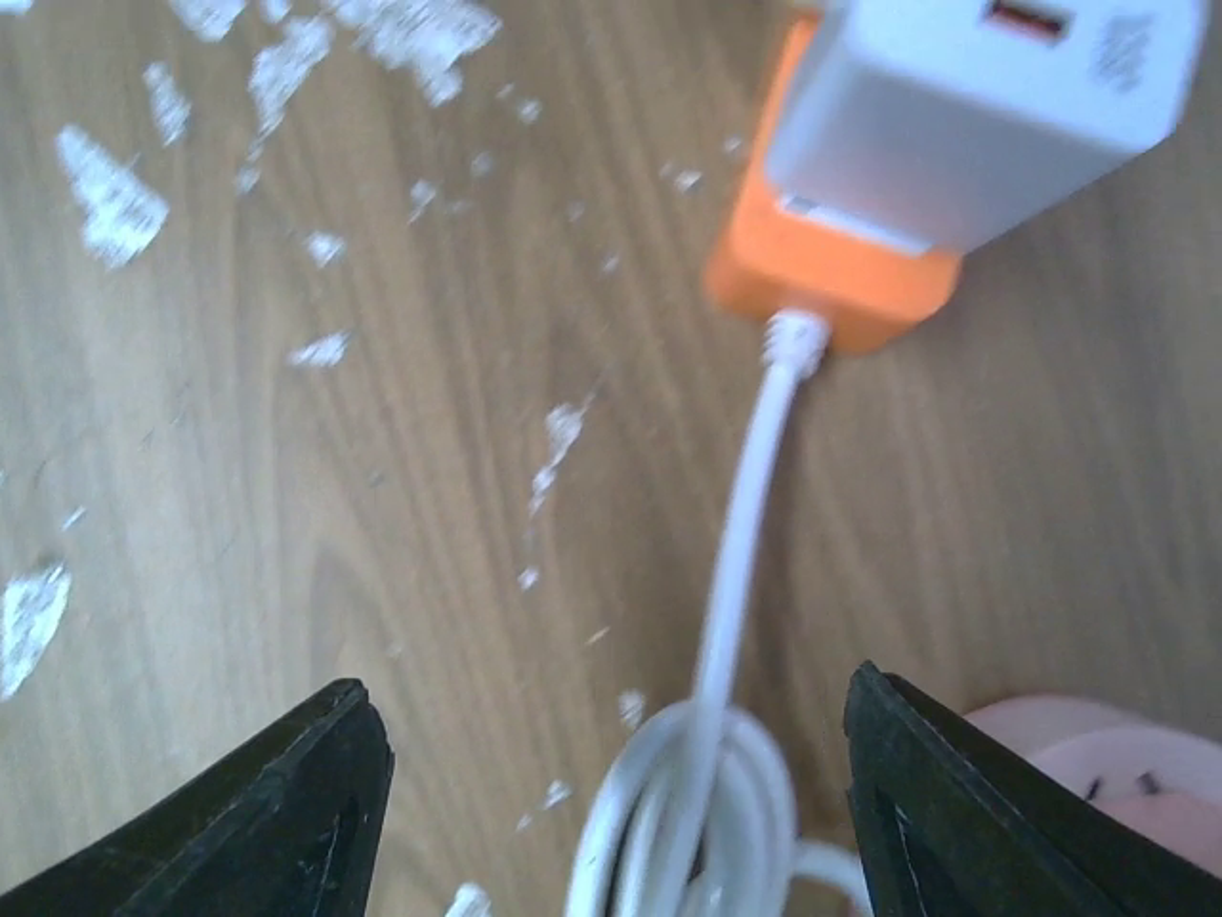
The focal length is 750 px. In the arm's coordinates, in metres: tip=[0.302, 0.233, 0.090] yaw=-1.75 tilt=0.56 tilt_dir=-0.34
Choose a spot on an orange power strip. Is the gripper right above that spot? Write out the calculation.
Orange power strip: at (774, 258)
Where the gripper would land: (583, 634)
Offset right in the image ≈ 0.038 m
Offset up in the image ≈ 0.080 m
Image right, in the arm's axes = (cos(yaw), sin(yaw)) = (cos(-1.75), sin(-1.75)) = (-0.178, -0.984)
Image up, in the arm's axes = (-sin(yaw), cos(yaw)) = (0.984, -0.178)
Move = offset right · image right + offset up · image up = 0.038 · (-0.178, -0.984) + 0.080 · (0.984, -0.178) = (0.072, -0.052) m
Target = tip + move = (0.302, 0.233) + (0.072, -0.052) = (0.374, 0.181) m
Length of the move = √(0.072² + (-0.052)²) = 0.089 m
Lined up (within 0.02 m)? 0.089 ≥ 0.02, so no
